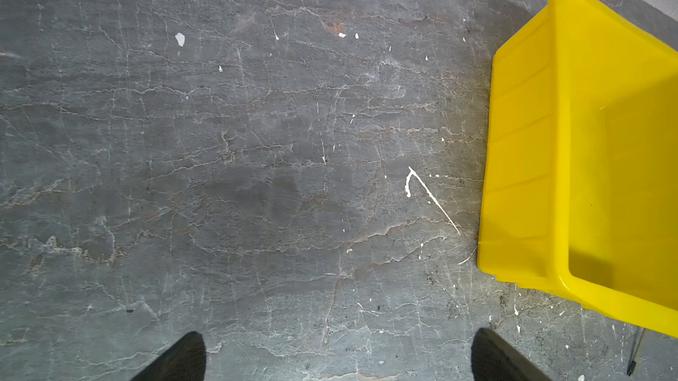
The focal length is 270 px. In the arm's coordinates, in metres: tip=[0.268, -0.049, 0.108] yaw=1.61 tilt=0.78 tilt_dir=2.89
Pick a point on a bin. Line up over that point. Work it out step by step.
Bin: pixel (599, 227)
Where the gripper would land: (295, 318)
Error right in the picture ~ 0.311 m
Error up in the picture ~ 0.071 m
Picture right, in the arm's axes = (cos(yaw), sin(yaw)) = (cos(1.61), sin(1.61)) = (-0.039, 0.999)
Picture up, in the arm's axes = (-sin(yaw), cos(yaw)) = (-0.999, -0.039)
Move = error right * picture right + error up * picture up = 0.311 * (-0.039, 0.999) + 0.071 * (-0.999, -0.039) = (-0.083, 0.308) m
Goal = tip + move = (0.268, -0.049) + (-0.083, 0.308) = (0.185, 0.259) m
Length of the move = sqrt((-0.083)**2 + 0.308**2) = 0.319 m
Lined up to begin with (within 0.02 m)? 0.319 >= 0.02, so no
